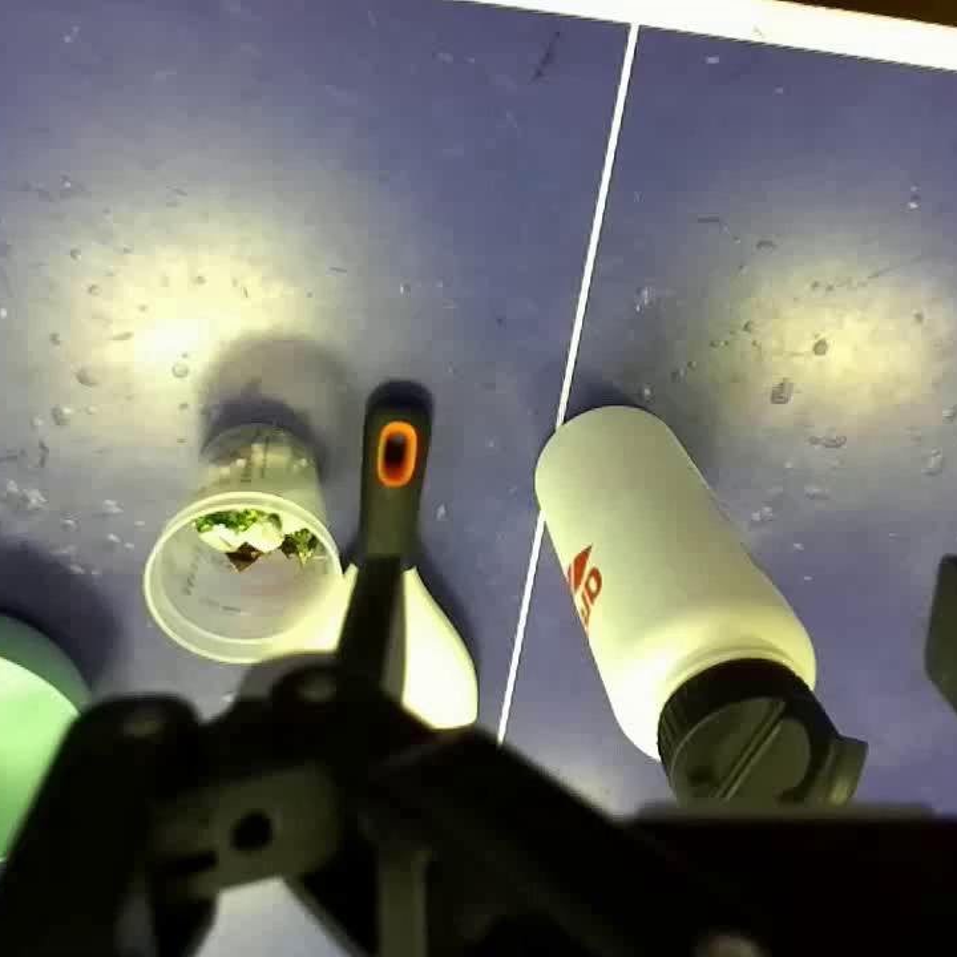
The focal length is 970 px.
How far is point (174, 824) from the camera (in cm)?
10.0
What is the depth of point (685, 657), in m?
0.398
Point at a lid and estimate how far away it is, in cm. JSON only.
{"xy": [755, 752], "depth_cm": 37.3}
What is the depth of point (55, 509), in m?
0.557
